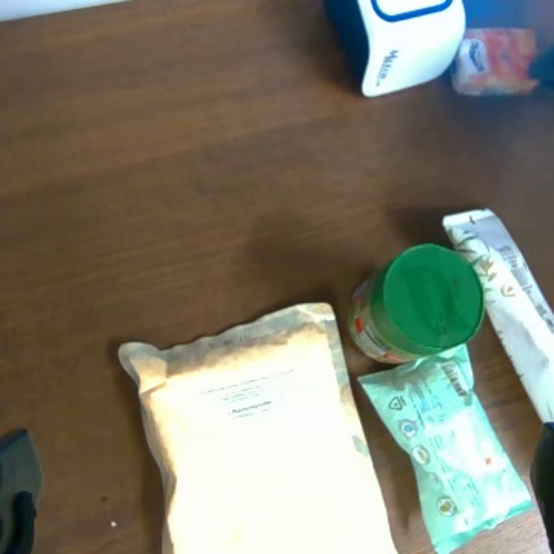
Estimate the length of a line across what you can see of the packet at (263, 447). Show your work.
True size ≈ 13.3 cm
Edge pixels: (163, 471), (361, 425)
Apparent size = sqrt((361 - 163)^2 + (471 - 425)^2) = 203 px
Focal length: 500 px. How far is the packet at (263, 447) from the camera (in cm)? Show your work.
Depth = focal length * true size / apparent size = 500 * 13.3 / 203 = 32.8 cm
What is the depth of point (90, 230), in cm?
36.4
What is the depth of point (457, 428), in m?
0.33
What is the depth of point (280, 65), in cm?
42.7
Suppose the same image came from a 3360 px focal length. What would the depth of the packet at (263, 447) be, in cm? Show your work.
Depth = focal length * true size / apparent size = 3360 * 13.3 / 203 = 220.1 cm
